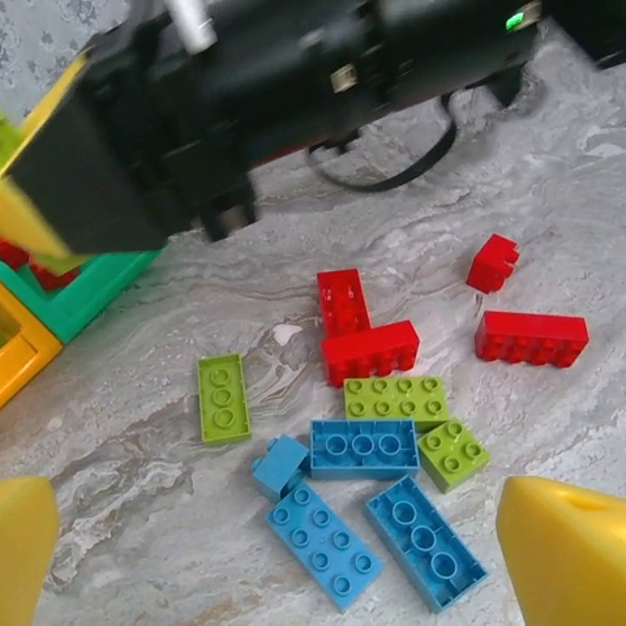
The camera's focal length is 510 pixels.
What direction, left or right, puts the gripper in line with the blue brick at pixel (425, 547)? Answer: right
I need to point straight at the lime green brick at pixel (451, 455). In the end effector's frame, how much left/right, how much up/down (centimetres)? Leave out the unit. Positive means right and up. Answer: [+10.5, -13.3]
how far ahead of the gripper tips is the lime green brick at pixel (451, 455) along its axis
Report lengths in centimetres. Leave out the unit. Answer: 16.7
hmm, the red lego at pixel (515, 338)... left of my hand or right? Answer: right
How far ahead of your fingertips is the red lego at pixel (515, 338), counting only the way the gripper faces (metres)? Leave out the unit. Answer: 0.231
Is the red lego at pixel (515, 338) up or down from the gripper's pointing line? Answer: down
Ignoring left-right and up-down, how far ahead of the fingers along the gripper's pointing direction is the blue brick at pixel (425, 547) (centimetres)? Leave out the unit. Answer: 12.9
